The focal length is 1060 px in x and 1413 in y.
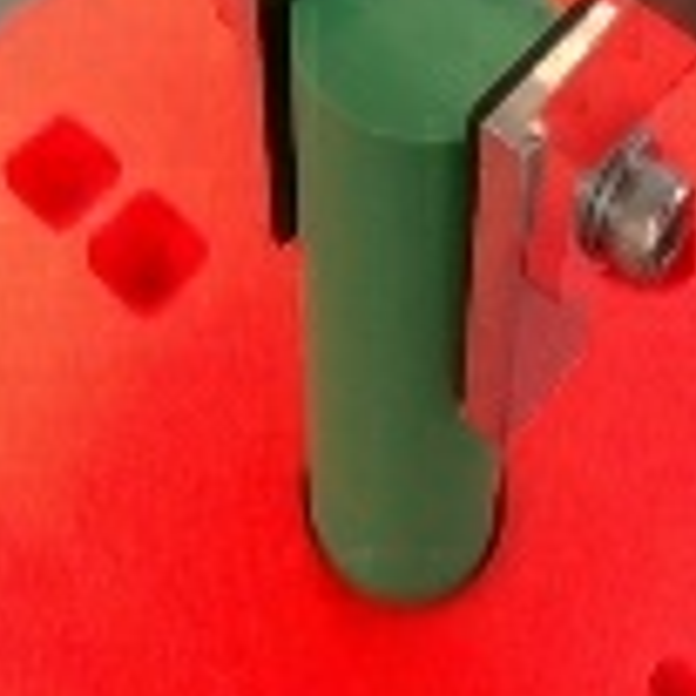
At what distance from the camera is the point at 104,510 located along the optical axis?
17.5 centimetres

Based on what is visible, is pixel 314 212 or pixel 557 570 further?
pixel 557 570

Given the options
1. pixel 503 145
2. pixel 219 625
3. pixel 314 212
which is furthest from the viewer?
pixel 219 625

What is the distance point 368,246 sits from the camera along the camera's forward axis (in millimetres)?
131

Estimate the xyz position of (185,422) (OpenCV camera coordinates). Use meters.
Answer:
(-0.028, 0.010, 0.185)

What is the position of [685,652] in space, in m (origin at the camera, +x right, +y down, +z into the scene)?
(0.055, 0.037, 0.168)

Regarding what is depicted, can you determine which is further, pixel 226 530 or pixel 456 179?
pixel 226 530

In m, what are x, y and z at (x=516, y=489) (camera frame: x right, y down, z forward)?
(0.029, 0.019, 0.181)

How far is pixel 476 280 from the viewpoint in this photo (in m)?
0.127

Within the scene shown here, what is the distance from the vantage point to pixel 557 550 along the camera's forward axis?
176 mm

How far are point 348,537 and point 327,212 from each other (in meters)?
0.047

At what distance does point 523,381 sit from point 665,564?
0.059 m

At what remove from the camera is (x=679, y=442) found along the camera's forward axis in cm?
18.8

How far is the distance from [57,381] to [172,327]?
2.2 centimetres

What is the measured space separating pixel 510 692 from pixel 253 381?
0.062 meters

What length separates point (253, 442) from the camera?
0.183 m

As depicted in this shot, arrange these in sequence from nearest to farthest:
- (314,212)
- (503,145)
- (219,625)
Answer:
(503,145)
(314,212)
(219,625)

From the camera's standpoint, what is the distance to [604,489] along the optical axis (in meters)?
0.182

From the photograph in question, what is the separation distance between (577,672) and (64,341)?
0.100m

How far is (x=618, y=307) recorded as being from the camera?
0.665 ft

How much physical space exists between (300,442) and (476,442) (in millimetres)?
41

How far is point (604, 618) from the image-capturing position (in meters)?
0.170

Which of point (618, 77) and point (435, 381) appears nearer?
point (618, 77)
